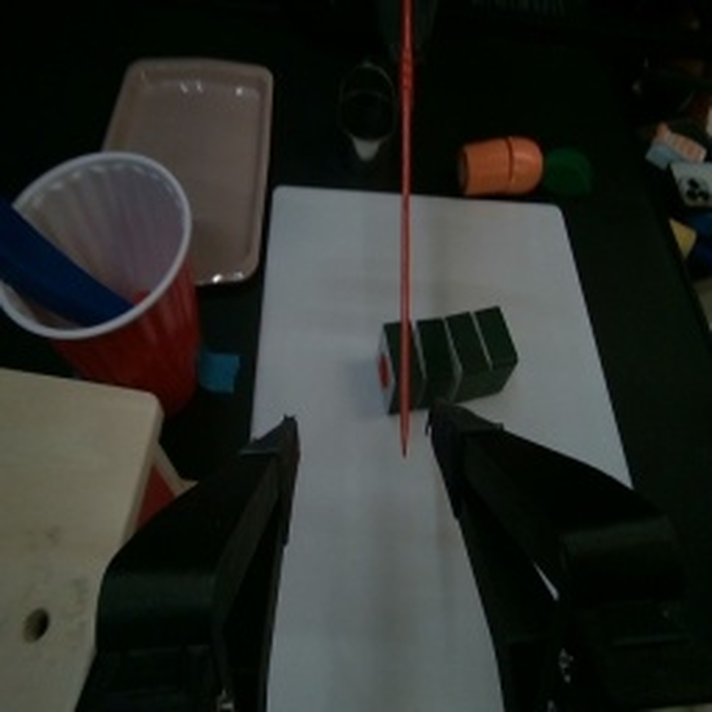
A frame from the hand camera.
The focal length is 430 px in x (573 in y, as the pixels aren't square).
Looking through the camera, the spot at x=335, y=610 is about 25.9 centimeters away.
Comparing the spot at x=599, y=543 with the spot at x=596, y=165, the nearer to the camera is the spot at x=599, y=543.
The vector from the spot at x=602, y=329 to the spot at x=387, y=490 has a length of 21.4 centimeters.
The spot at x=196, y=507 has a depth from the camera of 9.1 centimeters.
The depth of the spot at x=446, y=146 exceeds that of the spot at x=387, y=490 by 14.8 centimeters.
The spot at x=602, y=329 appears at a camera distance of 35.6 centimeters.
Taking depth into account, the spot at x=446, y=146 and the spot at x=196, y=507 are 41.5 centimeters apart.
